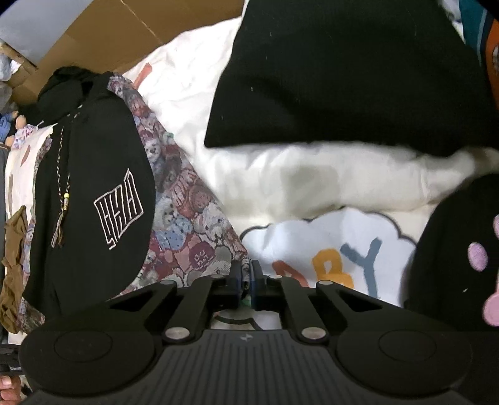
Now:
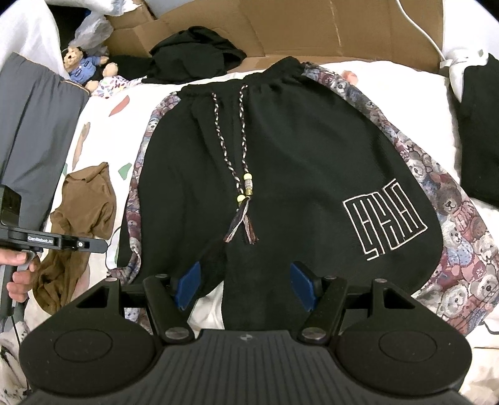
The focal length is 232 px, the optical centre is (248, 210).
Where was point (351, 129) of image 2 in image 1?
[118, 129]
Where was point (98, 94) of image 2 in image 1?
[15, 147]
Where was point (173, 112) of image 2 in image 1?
[46, 153]
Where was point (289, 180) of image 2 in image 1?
[77, 194]
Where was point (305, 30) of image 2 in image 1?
[123, 38]
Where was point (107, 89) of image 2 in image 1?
[20, 140]
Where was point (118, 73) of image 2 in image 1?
[27, 123]
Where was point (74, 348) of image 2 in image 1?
on the gripper
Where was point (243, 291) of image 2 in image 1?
[59, 285]
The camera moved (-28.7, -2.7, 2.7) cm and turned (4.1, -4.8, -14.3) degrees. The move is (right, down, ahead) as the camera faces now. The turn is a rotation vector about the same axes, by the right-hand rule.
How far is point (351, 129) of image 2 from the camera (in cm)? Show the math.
Match in image 1: (118, 129)
Lens distortion: too large to triangulate
Estimated depth ~ 29.6 cm
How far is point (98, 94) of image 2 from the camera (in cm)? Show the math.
Match in image 1: (15, 147)
Lens distortion: too large to triangulate
Estimated depth ~ 62.2 cm
